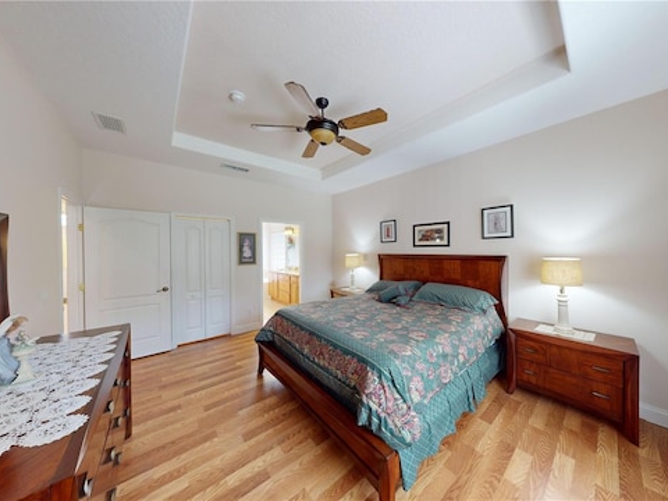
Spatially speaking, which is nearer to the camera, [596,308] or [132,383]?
[596,308]

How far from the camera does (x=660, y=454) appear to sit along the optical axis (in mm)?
1518

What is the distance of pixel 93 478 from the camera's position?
3.39 feet

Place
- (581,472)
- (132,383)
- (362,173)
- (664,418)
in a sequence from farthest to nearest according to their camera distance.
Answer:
(362,173), (132,383), (664,418), (581,472)

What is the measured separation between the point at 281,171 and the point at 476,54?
2.85 m

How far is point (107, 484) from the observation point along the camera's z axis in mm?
1251

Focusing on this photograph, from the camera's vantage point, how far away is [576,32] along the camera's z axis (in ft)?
4.45

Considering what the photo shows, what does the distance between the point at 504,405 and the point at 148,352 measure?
13.5ft

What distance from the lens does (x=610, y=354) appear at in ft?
5.62

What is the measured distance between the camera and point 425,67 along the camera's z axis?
195 centimetres

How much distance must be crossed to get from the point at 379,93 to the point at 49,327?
3.20m

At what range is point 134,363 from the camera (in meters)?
3.47

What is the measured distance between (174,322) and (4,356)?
2.84 m

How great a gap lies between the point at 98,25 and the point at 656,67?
3397 millimetres

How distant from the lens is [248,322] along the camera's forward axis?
455cm

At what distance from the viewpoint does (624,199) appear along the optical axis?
1910mm

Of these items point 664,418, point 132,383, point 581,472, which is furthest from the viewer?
point 132,383

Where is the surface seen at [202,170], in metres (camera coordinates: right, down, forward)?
(-1.81, -1.15, 4.03)

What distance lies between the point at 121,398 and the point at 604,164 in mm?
3902

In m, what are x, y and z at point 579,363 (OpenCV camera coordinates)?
(1.95, 0.89, 1.87)

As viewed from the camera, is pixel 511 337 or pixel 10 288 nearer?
pixel 10 288

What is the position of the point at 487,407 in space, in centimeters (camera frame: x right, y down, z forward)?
(135, 135, 214)

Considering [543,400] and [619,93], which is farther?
[543,400]
